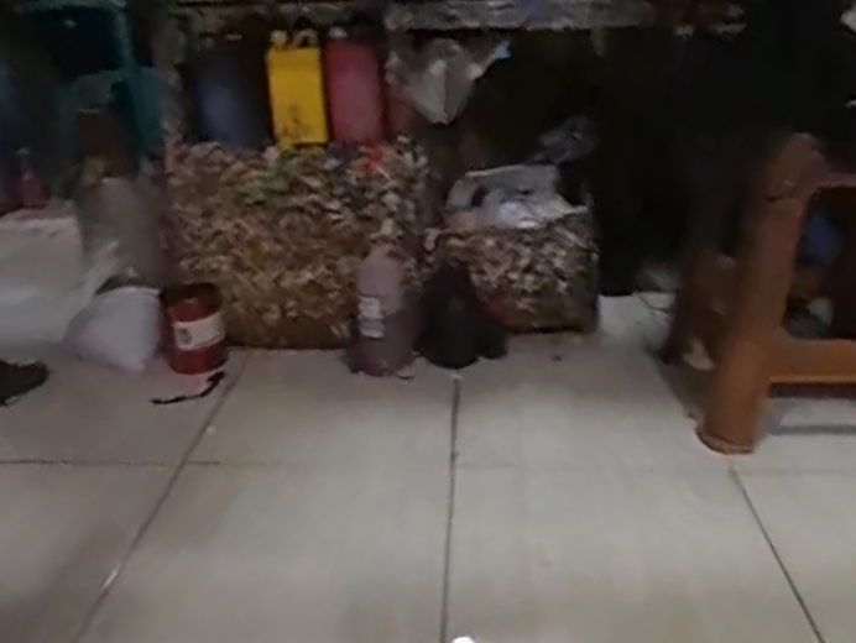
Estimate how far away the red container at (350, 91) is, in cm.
139.1
